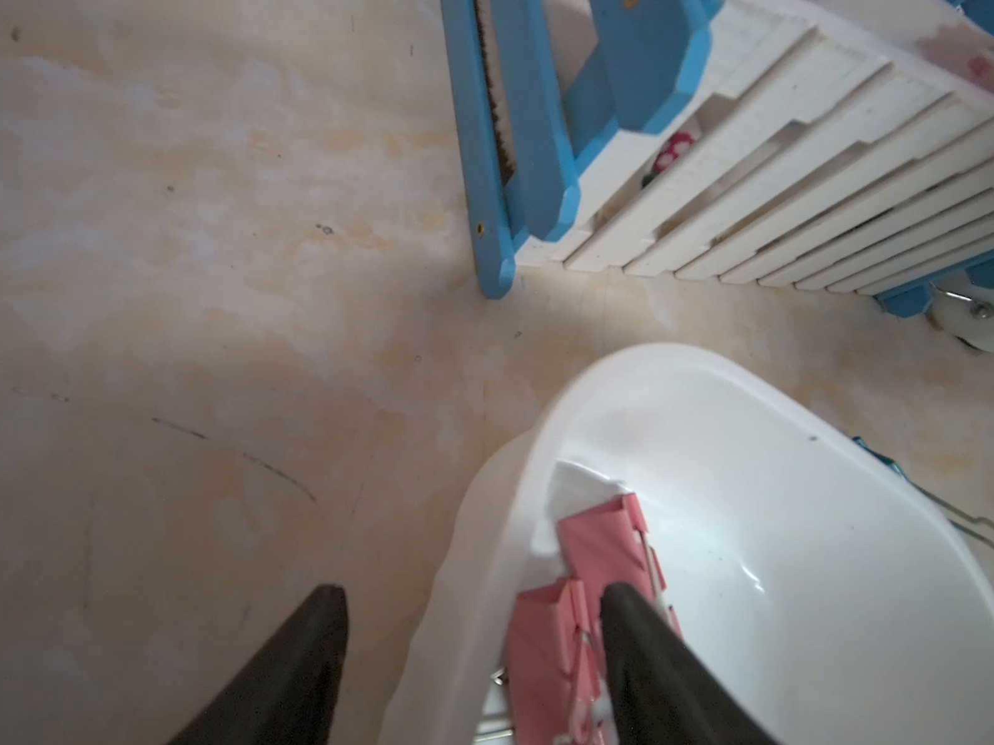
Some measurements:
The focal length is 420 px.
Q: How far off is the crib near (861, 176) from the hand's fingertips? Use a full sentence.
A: The gap from the gripper tips to the crib near (861, 176) is around 187mm.
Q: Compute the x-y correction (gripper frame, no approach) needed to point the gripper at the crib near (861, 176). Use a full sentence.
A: To center the crib near (861, 176) on the tool axis, the gripper moves 138mm to the right and 79mm up.
